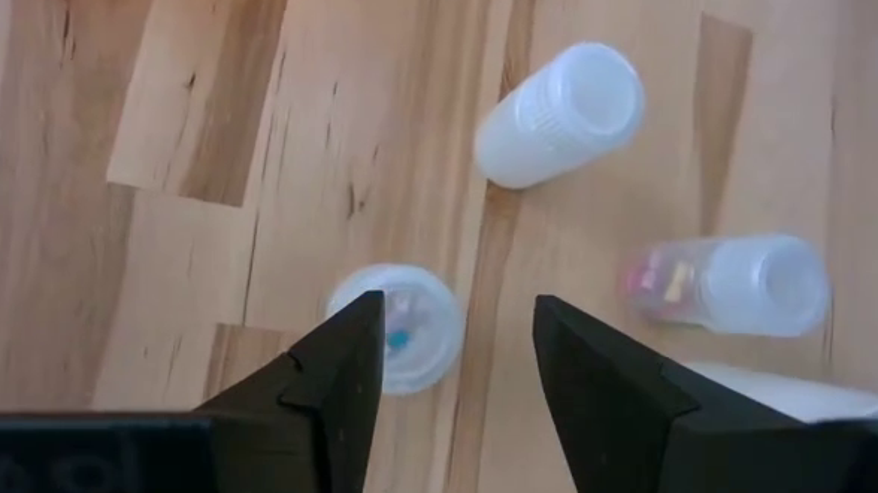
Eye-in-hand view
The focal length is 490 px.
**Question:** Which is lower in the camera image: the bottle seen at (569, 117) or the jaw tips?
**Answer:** the jaw tips

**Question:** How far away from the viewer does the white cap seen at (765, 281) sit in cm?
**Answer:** 15.0

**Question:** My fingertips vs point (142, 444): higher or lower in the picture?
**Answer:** higher

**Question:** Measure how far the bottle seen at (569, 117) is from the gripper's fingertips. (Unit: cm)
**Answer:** 6.9

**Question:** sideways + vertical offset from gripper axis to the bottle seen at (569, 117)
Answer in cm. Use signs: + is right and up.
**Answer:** (3.2, 4.0)

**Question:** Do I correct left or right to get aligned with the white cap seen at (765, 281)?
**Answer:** right

